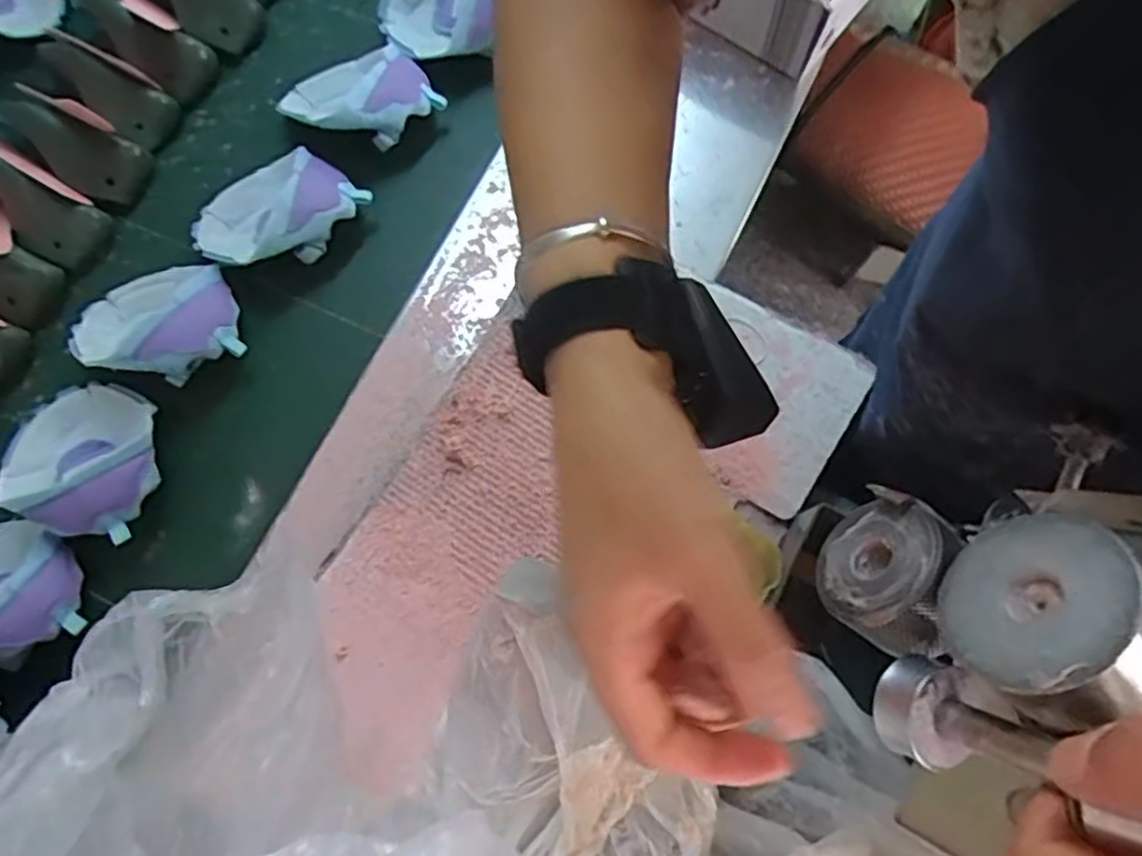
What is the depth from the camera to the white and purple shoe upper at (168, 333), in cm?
61.2
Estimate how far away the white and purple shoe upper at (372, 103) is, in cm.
68.0
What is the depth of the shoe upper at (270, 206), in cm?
65.1
